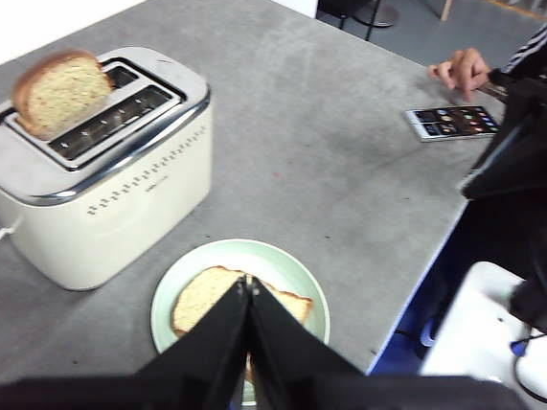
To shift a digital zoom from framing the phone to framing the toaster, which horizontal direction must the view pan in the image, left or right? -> left
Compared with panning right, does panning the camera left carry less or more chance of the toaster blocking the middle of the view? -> more
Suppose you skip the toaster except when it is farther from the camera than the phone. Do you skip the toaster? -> yes
